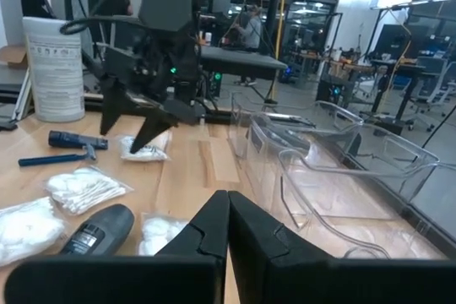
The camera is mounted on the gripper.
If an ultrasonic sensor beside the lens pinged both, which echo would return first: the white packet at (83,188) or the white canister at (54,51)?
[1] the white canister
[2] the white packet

[2] the white packet

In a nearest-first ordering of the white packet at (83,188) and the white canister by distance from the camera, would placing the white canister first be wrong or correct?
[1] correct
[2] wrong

[2] wrong

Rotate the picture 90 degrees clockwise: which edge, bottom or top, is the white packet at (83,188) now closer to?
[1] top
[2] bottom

[1] top

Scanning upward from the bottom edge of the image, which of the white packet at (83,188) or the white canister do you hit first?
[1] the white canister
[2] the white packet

[2] the white packet

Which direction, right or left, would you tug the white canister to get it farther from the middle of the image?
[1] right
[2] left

[2] left

